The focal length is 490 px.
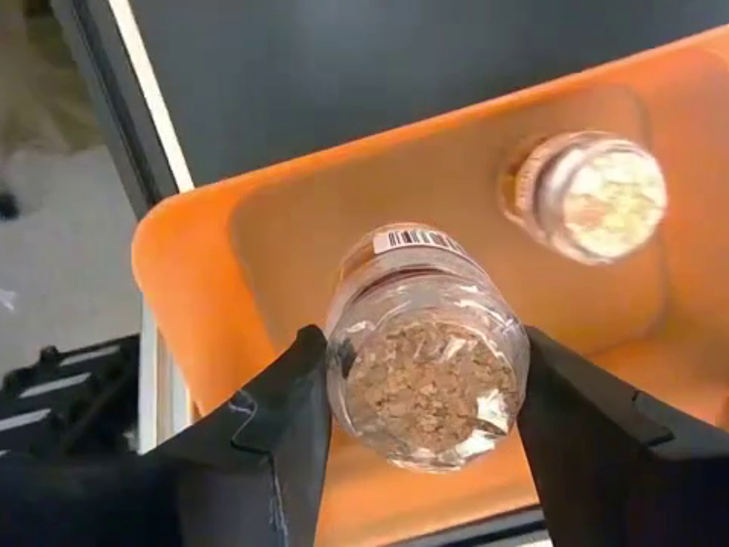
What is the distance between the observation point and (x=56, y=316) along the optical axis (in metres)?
1.053

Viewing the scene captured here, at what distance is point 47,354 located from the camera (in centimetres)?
37.5

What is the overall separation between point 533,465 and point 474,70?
14.4 centimetres

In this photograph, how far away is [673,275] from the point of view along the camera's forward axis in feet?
0.648

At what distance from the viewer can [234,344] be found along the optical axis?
183mm

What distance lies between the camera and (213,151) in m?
0.194

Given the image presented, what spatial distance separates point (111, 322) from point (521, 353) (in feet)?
3.653

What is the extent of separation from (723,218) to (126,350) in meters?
0.363

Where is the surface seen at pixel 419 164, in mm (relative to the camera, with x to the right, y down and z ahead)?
(21, -42, 190)

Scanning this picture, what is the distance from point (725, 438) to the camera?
0.199 feet

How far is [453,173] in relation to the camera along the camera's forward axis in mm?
191

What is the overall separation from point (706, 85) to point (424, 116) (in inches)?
3.69

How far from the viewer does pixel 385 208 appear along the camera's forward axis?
0.642ft

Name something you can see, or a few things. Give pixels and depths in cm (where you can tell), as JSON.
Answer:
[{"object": "orange bin", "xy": [266, 228], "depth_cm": 19.8}, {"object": "small clear spice jar", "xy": [424, 365]}]

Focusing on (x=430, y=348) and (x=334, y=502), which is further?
(x=334, y=502)

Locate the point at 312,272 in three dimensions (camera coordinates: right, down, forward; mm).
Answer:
(-21, 0, 204)

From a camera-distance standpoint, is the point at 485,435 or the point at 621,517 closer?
the point at 621,517
